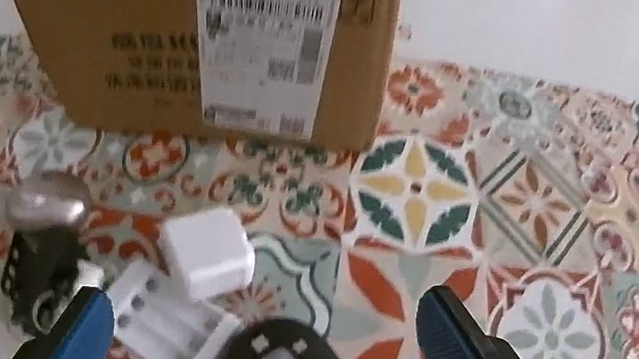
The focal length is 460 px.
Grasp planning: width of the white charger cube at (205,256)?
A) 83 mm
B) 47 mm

B) 47 mm

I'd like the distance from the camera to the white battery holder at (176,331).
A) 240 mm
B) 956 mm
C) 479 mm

A) 240 mm

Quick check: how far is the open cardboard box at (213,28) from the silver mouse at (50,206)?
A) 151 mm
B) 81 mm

A) 151 mm

